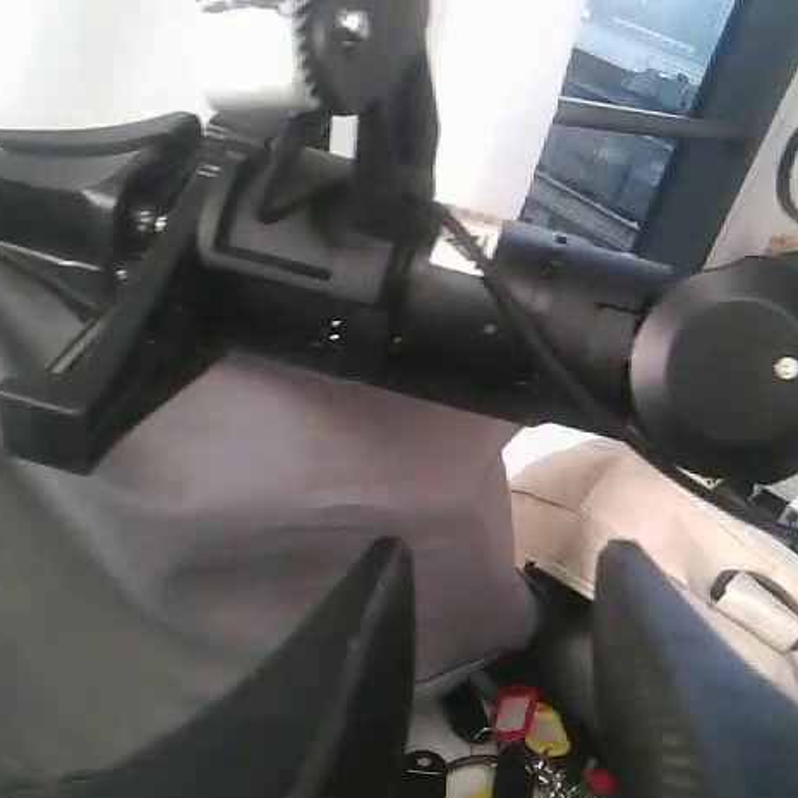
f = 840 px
The horizontal and vertical correction to target the key tags at (517, 714) is 9 mm to the right and 228 mm down.
The approach-axis offset between the TCP and the key tags at (517, 714) is 227 mm.
